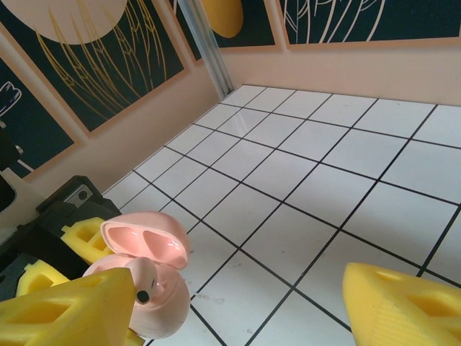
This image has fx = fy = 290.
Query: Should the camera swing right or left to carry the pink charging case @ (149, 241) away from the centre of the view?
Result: right
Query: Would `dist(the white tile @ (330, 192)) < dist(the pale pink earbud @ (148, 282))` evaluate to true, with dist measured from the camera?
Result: no
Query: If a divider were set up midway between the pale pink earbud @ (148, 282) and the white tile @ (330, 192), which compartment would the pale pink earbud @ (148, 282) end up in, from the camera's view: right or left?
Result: left
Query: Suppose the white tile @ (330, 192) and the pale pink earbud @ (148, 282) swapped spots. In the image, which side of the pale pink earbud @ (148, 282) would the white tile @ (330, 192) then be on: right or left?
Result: left
